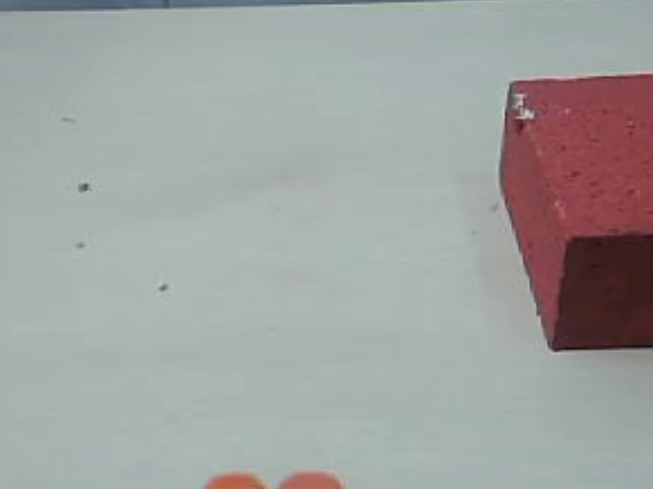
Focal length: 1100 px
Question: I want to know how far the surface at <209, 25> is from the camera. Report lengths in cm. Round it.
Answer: 66

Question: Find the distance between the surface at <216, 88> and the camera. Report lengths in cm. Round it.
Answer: 59

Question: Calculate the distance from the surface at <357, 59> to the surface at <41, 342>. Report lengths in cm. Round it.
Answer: 27

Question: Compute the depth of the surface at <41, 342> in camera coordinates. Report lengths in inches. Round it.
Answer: 16

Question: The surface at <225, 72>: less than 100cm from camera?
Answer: Yes

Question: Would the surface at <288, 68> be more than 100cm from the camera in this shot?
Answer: No

